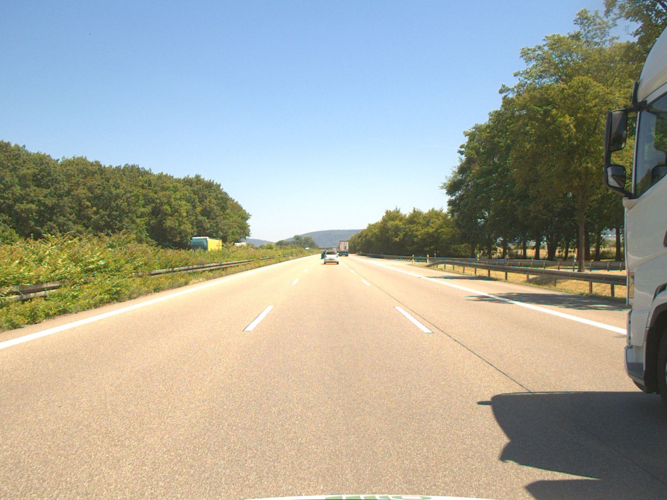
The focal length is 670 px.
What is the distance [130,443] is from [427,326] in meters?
9.26

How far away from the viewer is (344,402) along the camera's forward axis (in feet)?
22.6

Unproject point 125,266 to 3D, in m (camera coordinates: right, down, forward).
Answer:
(-6.67, 0.49, 21.72)

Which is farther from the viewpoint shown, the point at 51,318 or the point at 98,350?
the point at 51,318

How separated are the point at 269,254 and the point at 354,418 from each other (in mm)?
72464

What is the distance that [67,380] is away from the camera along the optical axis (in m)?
8.01

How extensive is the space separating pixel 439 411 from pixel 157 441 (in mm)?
2607

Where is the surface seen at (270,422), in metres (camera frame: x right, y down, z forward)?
(-0.57, 1.48, 6.10)

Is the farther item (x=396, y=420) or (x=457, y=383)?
(x=457, y=383)

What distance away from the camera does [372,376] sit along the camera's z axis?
821 centimetres

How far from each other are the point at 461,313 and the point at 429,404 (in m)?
10.2

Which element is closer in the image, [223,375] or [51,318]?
[223,375]

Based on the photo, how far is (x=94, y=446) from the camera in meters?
5.29

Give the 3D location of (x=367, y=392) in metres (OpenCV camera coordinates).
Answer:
(0.38, 1.49, 7.39)

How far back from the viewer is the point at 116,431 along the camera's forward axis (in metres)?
5.67

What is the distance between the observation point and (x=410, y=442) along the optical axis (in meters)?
5.43

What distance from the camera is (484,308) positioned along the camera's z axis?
1800 cm

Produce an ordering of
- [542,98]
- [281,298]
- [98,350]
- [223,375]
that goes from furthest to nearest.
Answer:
[542,98], [281,298], [98,350], [223,375]

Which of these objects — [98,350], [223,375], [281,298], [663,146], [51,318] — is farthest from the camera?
[281,298]

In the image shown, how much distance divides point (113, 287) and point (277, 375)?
12.5 m

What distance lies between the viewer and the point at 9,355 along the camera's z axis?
994 centimetres

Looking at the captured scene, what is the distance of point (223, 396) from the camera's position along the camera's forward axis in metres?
7.09

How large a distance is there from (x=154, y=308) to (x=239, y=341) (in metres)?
7.01
